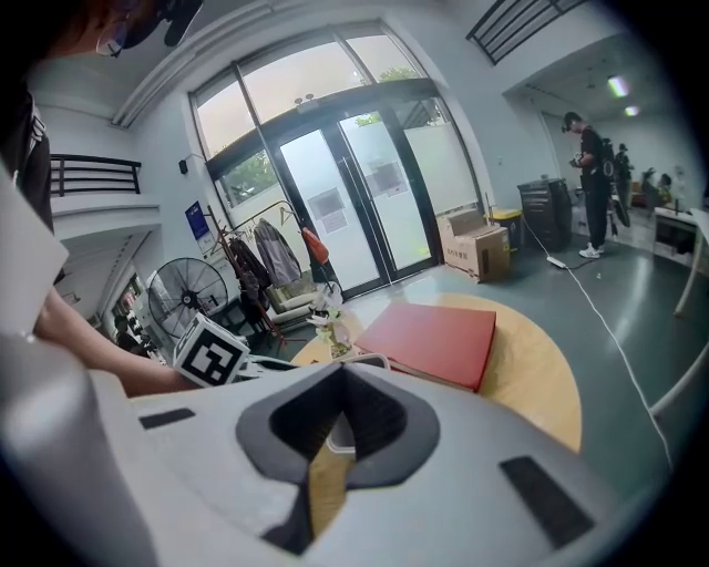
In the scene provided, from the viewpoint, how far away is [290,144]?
1.705 metres

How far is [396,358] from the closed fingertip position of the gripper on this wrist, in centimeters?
21.4

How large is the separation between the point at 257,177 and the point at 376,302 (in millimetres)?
2249

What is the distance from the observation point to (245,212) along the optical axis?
78.04 inches

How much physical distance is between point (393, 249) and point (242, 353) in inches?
87.50

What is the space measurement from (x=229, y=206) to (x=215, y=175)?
20.05 inches

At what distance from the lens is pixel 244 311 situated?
1938 millimetres

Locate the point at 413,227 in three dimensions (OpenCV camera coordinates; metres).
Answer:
(0.900, -0.734, 2.093)

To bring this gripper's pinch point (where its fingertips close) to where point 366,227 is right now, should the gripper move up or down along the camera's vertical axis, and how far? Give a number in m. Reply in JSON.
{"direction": "up", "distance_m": 0.757}

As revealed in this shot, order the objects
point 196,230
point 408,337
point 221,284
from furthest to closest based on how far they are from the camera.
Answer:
point 196,230
point 221,284
point 408,337

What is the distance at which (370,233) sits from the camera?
6.901 feet

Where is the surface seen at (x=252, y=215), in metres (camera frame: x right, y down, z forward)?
(-1.277, -0.906, 2.001)

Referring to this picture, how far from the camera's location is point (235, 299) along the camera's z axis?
191.4 centimetres

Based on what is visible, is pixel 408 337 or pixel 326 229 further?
pixel 326 229

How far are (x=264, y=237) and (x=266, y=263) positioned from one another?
28.0 cm

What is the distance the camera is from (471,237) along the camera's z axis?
1.436 m

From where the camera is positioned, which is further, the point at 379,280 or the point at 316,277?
the point at 379,280

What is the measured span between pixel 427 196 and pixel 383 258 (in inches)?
39.50

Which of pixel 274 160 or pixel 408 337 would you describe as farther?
pixel 274 160

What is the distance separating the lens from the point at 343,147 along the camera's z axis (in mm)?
1739

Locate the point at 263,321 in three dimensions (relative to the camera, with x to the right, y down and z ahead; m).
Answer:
(-1.090, 0.516, 2.026)

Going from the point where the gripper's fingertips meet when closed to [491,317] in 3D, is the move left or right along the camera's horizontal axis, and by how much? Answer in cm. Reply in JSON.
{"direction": "right", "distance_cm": 27.6}

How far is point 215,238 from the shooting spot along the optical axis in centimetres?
174.8

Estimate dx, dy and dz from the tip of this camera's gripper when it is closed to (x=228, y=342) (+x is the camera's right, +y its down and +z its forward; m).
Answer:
(-0.124, 0.014, 0.051)

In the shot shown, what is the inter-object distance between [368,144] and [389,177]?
1.649ft

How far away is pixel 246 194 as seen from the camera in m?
1.905

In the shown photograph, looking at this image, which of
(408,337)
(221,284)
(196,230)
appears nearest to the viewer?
(408,337)
